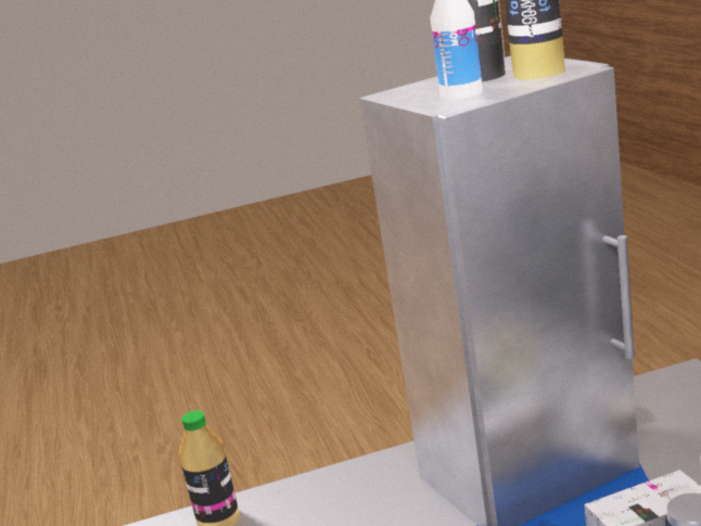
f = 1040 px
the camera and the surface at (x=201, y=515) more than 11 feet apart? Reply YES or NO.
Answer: NO
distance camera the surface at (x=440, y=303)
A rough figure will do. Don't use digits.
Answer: four feet
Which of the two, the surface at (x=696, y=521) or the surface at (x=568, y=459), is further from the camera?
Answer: the surface at (x=568, y=459)
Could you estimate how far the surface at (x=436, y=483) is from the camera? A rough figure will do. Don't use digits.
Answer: five feet
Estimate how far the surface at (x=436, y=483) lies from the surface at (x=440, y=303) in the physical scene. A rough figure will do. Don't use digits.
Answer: one foot
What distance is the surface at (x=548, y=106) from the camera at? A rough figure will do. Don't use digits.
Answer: four feet
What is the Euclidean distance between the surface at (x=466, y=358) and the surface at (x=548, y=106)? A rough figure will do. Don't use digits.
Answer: one foot
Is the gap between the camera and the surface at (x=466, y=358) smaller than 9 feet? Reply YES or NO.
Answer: YES
